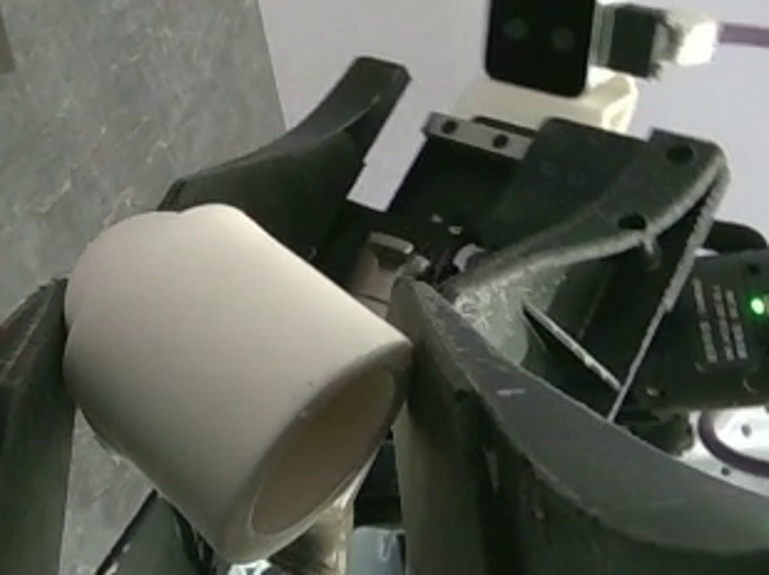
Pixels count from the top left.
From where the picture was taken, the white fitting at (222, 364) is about 10.9 cm away.
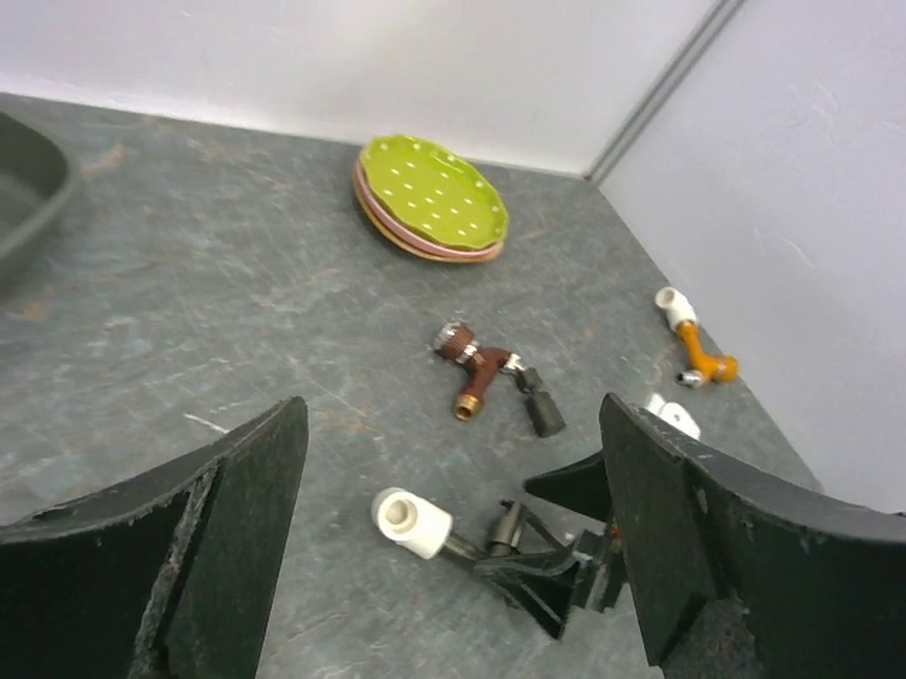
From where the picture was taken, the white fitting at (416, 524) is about 39.8 cm away.
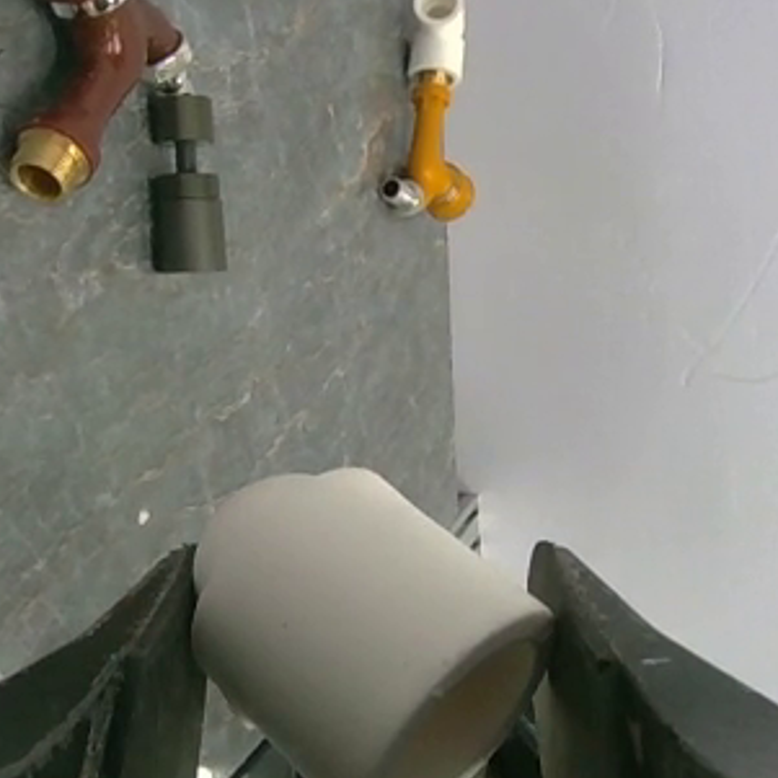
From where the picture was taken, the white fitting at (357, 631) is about 11.6 cm away.
